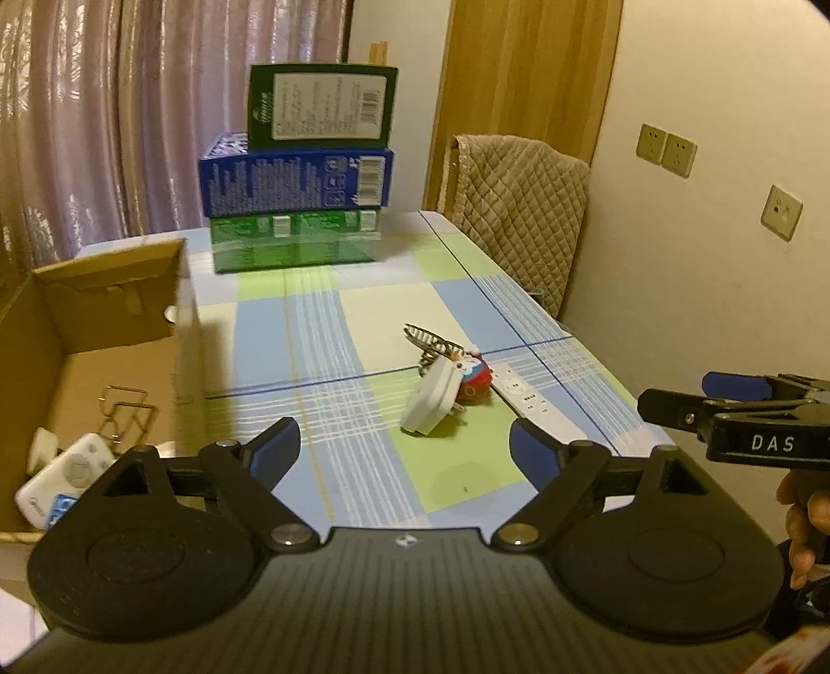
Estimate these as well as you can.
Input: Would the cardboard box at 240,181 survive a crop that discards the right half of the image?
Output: yes
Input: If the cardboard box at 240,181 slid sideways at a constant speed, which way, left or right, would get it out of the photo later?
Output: right
